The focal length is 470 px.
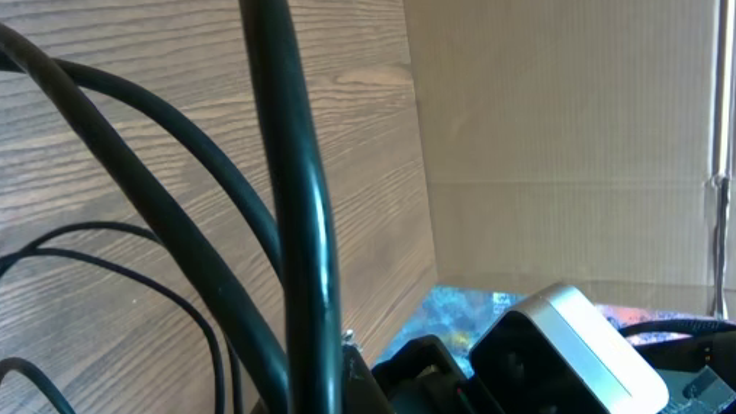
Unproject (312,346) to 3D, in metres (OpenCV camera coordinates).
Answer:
(-0.007, 0.018, 0.060)

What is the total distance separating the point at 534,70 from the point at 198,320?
2.024ft

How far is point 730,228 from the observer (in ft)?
2.298

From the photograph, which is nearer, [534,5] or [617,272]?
[534,5]

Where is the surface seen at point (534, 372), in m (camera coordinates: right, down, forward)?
(0.051, 0.051, 0.151)

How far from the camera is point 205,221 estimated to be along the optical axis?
43.5 centimetres

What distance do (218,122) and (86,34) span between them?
14.1 centimetres

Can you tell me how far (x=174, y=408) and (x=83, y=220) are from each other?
0.188 m

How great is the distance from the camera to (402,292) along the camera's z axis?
2.667ft

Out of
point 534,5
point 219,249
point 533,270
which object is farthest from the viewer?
point 533,270

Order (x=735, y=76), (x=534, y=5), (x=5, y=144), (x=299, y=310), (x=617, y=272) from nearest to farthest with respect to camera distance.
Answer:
(x=299, y=310) < (x=5, y=144) < (x=735, y=76) < (x=534, y=5) < (x=617, y=272)

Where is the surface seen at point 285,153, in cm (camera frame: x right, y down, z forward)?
(-1.0, -0.7, 5.8)

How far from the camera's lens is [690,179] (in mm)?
705

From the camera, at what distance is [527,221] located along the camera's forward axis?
2.738ft

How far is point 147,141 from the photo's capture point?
0.378 m

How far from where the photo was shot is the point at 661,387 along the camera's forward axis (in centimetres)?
13.6

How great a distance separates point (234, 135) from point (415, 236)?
0.468m

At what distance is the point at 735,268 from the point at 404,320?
19.14 inches

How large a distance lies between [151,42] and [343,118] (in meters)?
0.304

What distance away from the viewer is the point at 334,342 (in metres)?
0.062

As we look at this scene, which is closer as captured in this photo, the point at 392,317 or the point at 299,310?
the point at 299,310

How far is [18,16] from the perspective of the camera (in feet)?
0.952

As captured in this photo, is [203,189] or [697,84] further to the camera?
[697,84]
